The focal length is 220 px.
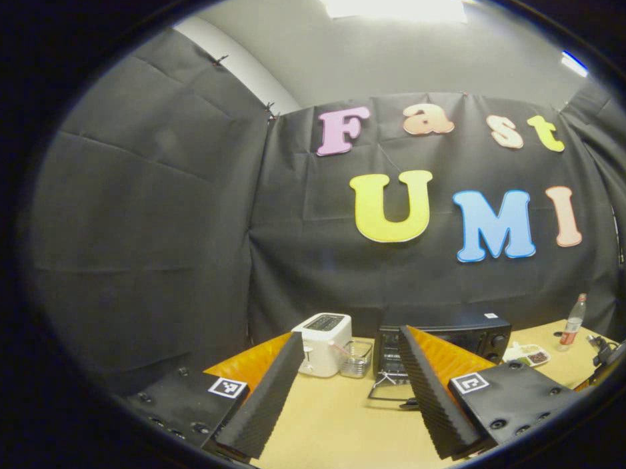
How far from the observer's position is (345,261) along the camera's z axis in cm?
84.3

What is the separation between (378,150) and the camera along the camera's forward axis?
2.981 feet

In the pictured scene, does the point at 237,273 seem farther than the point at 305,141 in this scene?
No

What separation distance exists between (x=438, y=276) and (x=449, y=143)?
69.2 cm

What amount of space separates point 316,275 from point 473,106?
134.3 centimetres

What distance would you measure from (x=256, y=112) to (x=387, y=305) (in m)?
1.441

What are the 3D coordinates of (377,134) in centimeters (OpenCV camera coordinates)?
(30.8, -57.5, 93.3)

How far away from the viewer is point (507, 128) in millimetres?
614

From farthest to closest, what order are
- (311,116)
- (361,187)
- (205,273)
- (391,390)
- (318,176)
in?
(311,116) > (318,176) > (361,187) > (205,273) > (391,390)

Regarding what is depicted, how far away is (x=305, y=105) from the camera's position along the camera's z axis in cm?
229.3

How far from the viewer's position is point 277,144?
3.815 feet

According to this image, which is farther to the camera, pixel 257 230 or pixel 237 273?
pixel 257 230

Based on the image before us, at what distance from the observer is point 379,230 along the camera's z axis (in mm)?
802

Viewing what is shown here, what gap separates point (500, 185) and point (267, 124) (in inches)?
54.69

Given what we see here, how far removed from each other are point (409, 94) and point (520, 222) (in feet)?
3.377

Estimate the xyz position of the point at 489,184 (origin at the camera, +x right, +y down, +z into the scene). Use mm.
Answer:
(726, -250, 647)

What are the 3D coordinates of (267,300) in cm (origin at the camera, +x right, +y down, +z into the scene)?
(-22.3, 35.3, 95.7)

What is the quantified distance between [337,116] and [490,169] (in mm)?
887

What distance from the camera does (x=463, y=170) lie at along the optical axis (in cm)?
70.9

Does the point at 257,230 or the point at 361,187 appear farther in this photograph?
the point at 257,230

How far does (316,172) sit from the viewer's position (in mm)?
1012

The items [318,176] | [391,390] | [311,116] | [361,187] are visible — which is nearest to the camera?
[391,390]

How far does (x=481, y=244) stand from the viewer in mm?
630
